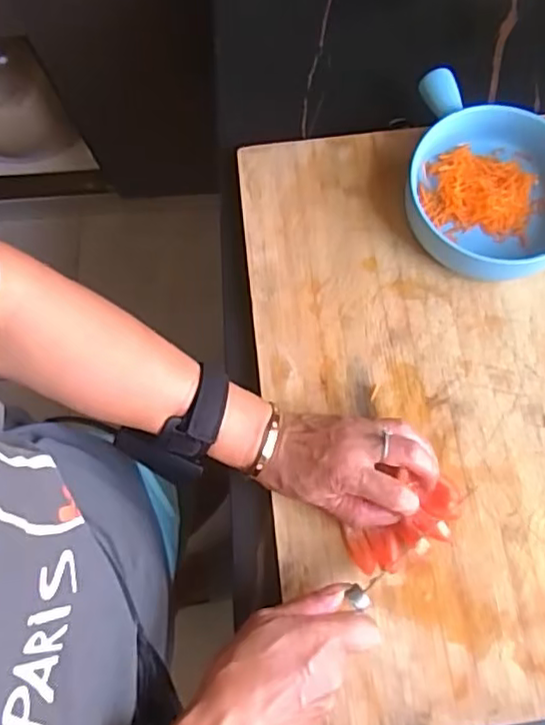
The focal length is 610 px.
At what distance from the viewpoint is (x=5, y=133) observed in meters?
1.23

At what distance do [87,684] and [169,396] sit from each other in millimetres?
168

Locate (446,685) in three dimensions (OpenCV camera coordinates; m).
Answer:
(0.125, 0.228, 0.443)

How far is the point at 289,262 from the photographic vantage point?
537mm

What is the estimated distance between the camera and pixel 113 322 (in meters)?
0.40

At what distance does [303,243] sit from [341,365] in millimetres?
118

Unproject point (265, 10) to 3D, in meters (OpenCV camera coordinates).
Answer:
(-0.009, -0.482, 0.803)

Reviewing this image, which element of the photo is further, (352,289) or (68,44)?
(68,44)

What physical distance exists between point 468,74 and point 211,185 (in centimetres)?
64.2

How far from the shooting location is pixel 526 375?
496 millimetres

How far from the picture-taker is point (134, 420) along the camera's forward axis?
42.6 centimetres

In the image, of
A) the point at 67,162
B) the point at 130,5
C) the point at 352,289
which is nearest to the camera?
the point at 352,289

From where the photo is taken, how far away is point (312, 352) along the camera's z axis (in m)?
0.51

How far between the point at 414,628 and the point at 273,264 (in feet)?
1.02

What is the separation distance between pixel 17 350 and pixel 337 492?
9.12 inches

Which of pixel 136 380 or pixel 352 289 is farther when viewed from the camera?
pixel 352 289

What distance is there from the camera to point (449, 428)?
488mm

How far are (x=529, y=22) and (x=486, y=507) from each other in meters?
0.50

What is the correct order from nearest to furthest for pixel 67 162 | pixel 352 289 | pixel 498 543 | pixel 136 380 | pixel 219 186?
pixel 136 380, pixel 498 543, pixel 352 289, pixel 219 186, pixel 67 162

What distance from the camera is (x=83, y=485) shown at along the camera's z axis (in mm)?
440

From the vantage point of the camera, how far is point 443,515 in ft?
1.50

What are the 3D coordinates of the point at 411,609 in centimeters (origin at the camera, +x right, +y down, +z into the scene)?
(10.4, 18.1, 45.9)

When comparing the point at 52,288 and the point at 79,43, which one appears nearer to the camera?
the point at 52,288
